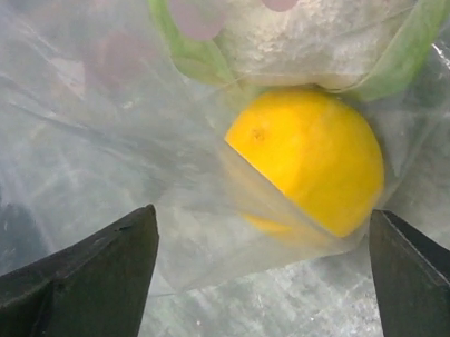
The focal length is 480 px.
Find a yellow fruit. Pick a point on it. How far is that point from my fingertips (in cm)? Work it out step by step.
Where the fingertips would meet: at (264, 221), depth ≈ 14.9 cm
Yellow fruit: at (302, 135), depth ≈ 20.6 cm
Forward = object depth − fingertip depth = 20.6 − 14.9 = 5.7 cm
Right of the fingertips ≈ 1.4 cm
Down from the fingertips ≈ -2.9 cm
Total distance = √(forward² + right² + down²) = √(5.7² + 1.4² + (-2.9)²) = 6.5 cm
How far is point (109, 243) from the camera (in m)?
0.111
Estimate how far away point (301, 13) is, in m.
0.197
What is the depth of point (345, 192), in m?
0.212
